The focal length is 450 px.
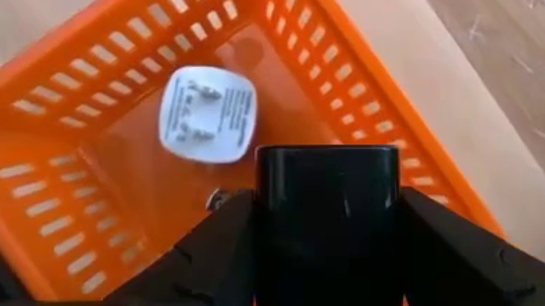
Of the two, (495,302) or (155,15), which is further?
(155,15)

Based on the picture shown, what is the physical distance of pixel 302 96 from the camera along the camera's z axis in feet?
0.594

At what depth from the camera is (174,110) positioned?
14.6 cm

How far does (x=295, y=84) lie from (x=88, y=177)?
88 mm

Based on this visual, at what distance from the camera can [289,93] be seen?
0.181 m

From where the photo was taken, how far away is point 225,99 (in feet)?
0.477

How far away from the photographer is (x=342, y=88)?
0.148 m

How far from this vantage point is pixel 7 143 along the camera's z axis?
0.146 m

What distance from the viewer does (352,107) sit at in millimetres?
153

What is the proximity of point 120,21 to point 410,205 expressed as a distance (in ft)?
0.319

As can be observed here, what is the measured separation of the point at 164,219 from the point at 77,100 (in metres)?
0.057

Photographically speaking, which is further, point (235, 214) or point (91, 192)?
point (91, 192)

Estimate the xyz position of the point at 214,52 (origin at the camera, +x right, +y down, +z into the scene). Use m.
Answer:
(-0.023, -0.041, 0.180)

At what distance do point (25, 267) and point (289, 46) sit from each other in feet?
0.364

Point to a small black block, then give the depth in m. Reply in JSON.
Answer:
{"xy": [326, 212], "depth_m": 0.096}

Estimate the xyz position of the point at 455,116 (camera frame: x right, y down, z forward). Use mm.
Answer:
(76, -15, 183)

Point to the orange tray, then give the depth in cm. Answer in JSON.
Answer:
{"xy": [46, 114], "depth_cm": 15.3}

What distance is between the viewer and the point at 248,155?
18.1 cm
